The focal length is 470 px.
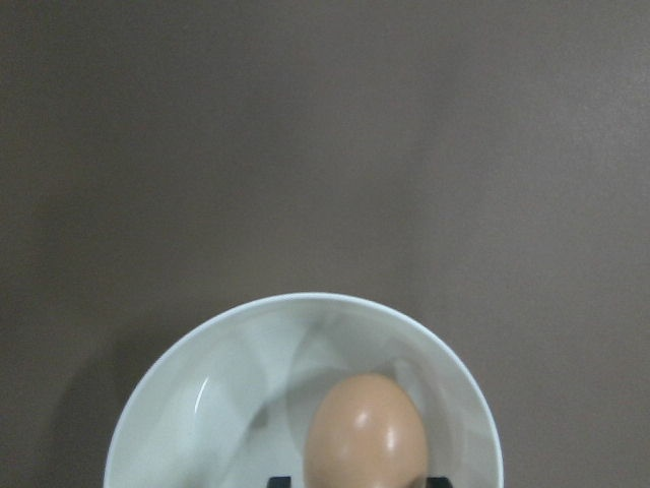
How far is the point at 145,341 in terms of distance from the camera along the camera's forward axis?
7.07 inches

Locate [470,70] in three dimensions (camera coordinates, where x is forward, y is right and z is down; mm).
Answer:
(187, 57, -70)

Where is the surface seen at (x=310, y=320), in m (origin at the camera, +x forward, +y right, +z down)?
(0.177, -0.006, 0.028)

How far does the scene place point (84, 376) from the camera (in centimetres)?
17.8

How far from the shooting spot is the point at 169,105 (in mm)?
177

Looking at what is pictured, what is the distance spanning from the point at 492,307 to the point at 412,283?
0.04 meters

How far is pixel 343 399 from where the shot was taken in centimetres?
15.2

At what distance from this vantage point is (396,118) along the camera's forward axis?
0.607 feet

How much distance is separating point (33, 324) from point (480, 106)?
19.1 cm

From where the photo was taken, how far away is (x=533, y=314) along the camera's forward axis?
194mm

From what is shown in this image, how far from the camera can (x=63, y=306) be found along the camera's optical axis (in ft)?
0.58

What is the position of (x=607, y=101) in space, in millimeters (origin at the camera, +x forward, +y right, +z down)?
(192, 115, -59)

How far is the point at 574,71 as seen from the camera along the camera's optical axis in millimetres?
190

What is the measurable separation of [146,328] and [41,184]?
0.216 feet

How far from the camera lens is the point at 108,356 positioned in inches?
7.03

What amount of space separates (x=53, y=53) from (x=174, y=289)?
97mm

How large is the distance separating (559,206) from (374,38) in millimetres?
100

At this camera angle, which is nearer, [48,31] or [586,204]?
[48,31]

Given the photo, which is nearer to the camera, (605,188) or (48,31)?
(48,31)

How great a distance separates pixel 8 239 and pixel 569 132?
8.69 inches
